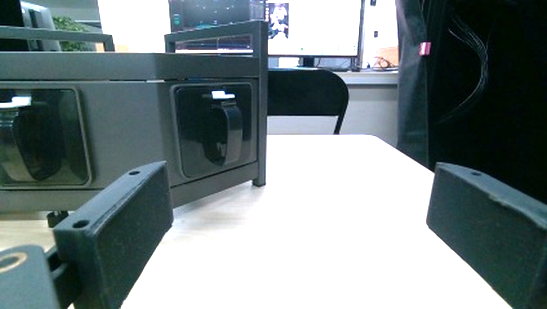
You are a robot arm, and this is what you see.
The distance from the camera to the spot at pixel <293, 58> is 1.88 m.
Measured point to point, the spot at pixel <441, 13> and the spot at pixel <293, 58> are 0.90 m apart.
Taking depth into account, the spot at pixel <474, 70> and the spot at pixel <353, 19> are 0.82 m apart.
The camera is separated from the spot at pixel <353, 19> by 1.76 m.
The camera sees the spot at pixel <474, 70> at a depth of 1.20 m.
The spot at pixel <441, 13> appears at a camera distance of 1.20 m.
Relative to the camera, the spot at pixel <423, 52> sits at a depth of 1.24 m.
